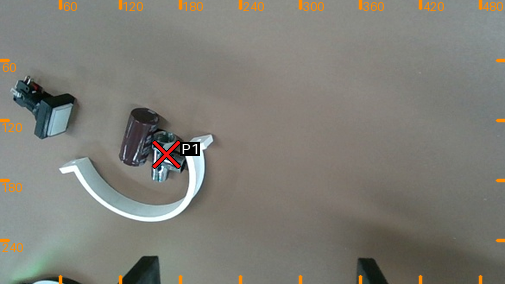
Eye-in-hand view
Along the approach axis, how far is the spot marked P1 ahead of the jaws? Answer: ~206 millimeters
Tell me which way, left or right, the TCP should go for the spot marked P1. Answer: left
